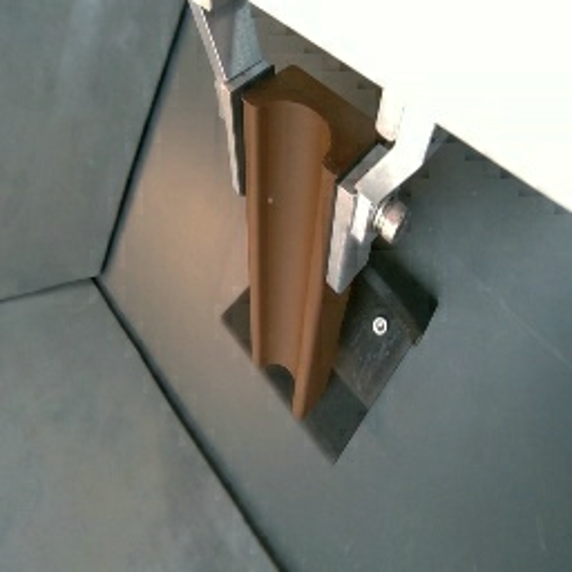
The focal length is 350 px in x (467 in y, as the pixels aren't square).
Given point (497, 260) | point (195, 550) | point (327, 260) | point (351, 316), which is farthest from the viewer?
point (195, 550)

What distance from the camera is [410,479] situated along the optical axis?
0.254 metres

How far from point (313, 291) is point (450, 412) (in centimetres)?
14.2

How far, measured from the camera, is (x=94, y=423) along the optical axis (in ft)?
1.164

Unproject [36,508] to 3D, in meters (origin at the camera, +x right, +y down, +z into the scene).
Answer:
(-0.230, 0.158, 0.328)

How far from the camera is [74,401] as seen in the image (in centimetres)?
36.4

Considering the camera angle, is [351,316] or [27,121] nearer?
[351,316]

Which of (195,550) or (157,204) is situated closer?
(195,550)

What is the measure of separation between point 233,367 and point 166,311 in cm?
9.1

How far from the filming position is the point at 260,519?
1.072ft

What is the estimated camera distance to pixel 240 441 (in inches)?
12.99

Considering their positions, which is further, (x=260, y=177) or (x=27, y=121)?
(x=27, y=121)

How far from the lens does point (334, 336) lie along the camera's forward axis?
20.3 centimetres

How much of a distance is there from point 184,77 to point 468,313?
0.282m

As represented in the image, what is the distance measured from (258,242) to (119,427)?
269 millimetres

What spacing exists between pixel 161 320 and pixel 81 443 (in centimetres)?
12.0

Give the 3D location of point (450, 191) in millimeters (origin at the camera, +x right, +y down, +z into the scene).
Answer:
(110, -46, 224)

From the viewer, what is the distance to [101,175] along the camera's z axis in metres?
0.358

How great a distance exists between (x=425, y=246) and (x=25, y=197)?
386 mm

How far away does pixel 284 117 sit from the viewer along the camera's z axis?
0.138 metres

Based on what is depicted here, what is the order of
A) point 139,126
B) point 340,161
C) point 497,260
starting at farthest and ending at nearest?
point 139,126, point 497,260, point 340,161

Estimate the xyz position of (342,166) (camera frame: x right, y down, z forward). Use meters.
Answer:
(0.021, -0.030, 0.117)

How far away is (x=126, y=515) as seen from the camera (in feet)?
1.066
